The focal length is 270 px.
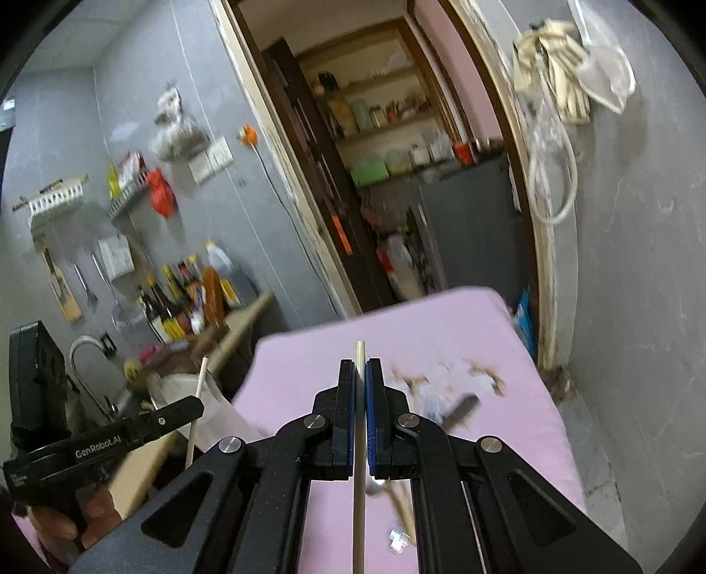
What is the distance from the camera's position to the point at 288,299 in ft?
3.032

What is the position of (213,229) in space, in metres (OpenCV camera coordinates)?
(-0.488, -0.235, 0.828)

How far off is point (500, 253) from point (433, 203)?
399 millimetres

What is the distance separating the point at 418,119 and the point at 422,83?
0.307 meters

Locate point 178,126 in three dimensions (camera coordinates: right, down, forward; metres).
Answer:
(-0.544, -0.530, 0.581)

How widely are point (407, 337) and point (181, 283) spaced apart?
0.924 m

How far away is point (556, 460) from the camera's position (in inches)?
6.56

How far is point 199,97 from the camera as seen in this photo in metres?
0.598

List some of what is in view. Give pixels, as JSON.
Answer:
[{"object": "tap", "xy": [74, 349]}]

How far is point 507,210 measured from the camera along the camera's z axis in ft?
3.316

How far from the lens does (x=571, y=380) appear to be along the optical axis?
2.771ft

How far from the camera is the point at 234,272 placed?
0.817 metres

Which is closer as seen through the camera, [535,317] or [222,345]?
[222,345]

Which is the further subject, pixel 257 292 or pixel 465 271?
pixel 465 271

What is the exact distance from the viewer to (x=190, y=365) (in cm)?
57.0

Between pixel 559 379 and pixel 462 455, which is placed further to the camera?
pixel 559 379

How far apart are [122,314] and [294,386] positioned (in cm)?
85.5

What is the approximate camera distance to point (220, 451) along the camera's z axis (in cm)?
6.1
